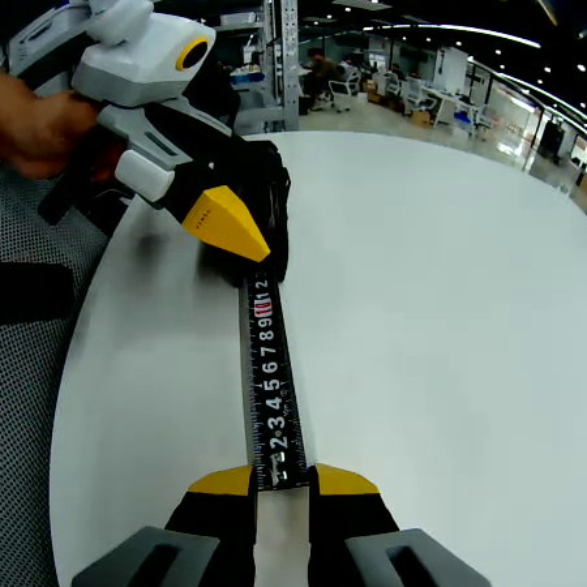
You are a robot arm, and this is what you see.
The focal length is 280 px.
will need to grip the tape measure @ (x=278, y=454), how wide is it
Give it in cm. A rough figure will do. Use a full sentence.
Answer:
A grasp on the tape measure @ (x=278, y=454) requires a jaw opening of about 2 centimetres.
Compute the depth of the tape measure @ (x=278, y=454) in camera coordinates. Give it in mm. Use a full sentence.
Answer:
The distance from the camera to the tape measure @ (x=278, y=454) is 110 millimetres.
